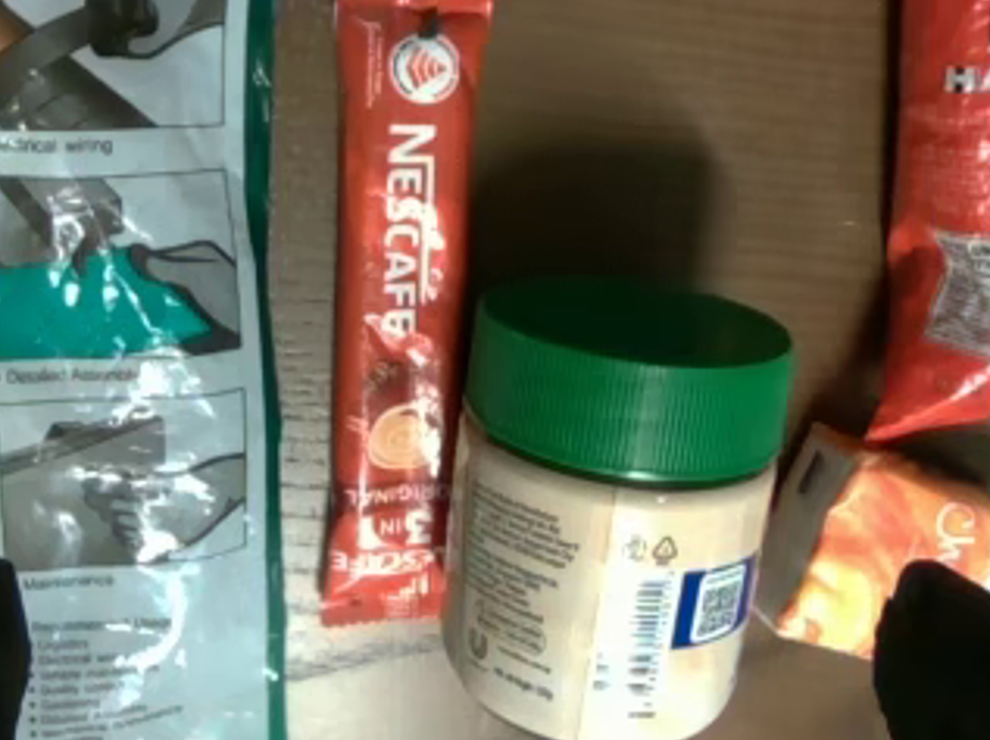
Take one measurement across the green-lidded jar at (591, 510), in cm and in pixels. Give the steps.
True size ~ 6.0 cm
Endpoints: (454, 491), (761, 535)
Size in the image = sqrt((761 - 454)**2 + (535 - 491)**2) = 310 px
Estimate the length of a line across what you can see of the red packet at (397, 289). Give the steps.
True size ~ 2.7 cm
Endpoints: (337, 288), (462, 291)
Size in the image = sqrt((462 - 337)**2 + (291 - 288)**2) = 125 px
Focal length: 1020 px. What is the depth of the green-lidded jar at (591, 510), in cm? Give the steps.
Depth = focal length * true size / size in the image = 1020 * 6.0 / 310 = 19.7 cm
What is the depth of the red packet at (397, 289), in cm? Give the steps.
Depth = focal length * true size / size in the image = 1020 * 2.7 / 125 = 22.0 cm
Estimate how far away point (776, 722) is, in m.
0.29
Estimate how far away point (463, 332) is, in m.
0.23
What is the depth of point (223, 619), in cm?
23.1
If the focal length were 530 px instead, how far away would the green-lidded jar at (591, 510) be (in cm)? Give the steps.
Depth = focal length * true size / size in the image = 530 * 6.0 / 310 = 10.3 cm
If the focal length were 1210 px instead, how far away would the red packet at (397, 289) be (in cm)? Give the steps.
Depth = focal length * true size / size in the image = 1210 * 2.7 / 125 = 26.1 cm
